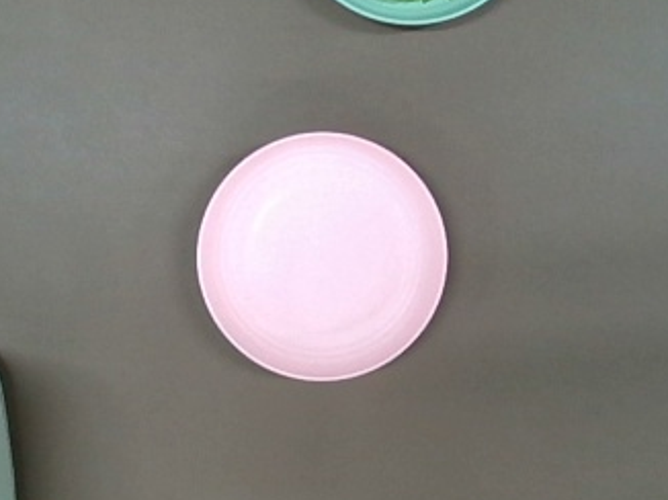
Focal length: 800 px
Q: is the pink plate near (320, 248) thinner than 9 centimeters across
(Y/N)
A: N.
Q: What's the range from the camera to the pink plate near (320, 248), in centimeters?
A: It's about 65.3 centimeters away.
